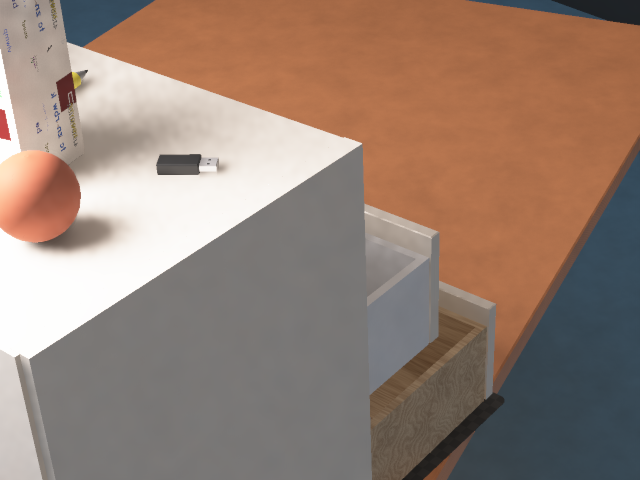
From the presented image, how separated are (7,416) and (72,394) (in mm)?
42

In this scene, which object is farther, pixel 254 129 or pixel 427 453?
pixel 427 453

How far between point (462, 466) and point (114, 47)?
91.7cm

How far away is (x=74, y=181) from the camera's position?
750 millimetres

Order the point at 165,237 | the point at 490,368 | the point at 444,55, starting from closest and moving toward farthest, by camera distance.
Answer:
the point at 165,237 < the point at 490,368 < the point at 444,55

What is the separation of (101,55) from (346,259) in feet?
0.924

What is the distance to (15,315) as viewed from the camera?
701 millimetres

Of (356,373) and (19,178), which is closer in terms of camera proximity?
(19,178)

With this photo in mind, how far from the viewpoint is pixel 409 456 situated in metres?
1.131

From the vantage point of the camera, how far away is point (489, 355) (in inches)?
46.96

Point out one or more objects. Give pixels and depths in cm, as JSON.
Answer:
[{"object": "ball", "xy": [37, 196], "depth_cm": 73.0}]

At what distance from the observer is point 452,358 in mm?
1135

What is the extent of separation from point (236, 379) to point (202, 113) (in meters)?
0.206

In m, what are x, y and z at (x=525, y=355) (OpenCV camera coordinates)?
(0.390, 0.219, 2.324)

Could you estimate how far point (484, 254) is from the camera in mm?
1470

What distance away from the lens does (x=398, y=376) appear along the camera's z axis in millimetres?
1254

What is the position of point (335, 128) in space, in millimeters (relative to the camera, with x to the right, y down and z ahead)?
(22, -160, 1758)

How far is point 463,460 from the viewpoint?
6.865ft
